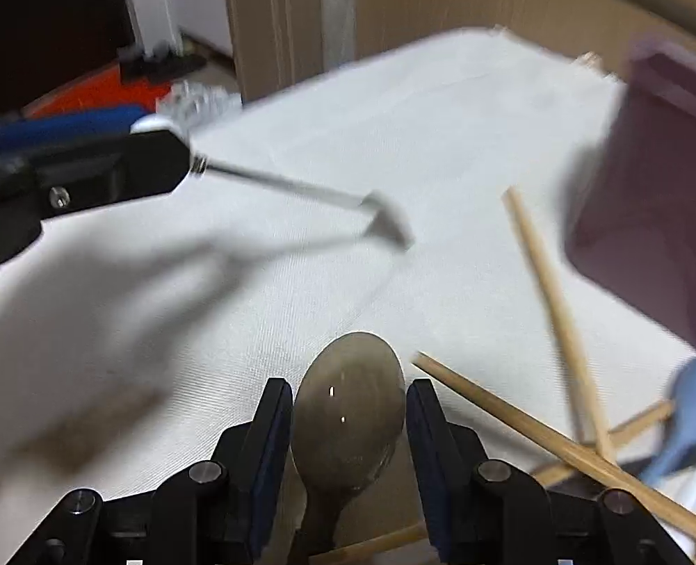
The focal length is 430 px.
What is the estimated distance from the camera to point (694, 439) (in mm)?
124

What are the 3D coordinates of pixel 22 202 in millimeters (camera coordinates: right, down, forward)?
(-72, -17, 73)

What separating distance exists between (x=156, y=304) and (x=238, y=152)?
0.114 m

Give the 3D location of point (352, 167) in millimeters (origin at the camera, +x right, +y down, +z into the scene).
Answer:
(3, -66, 239)

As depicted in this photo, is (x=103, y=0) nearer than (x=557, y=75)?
No

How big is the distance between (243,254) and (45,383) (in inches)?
4.61

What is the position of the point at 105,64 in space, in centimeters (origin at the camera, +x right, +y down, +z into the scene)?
(-103.4, -92.5, 143.5)

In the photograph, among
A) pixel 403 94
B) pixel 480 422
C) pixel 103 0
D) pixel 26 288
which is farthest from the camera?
pixel 103 0

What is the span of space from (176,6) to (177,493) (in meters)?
1.851

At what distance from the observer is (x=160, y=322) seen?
0.180 m

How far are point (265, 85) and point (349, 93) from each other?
0.330 metres

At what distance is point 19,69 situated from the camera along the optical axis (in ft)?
3.920

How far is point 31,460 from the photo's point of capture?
13.7cm

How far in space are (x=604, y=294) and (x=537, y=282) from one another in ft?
0.120

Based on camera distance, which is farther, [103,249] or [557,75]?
[557,75]

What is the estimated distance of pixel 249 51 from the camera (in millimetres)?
543

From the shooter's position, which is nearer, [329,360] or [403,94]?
[329,360]

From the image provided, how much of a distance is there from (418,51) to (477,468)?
0.356m

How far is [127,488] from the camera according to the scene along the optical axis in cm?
13.5

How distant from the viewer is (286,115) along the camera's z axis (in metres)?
0.274

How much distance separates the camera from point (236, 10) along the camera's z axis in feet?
1.653

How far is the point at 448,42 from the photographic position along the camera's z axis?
0.352 meters

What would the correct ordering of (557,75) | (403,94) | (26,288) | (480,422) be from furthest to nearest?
(557,75), (403,94), (26,288), (480,422)
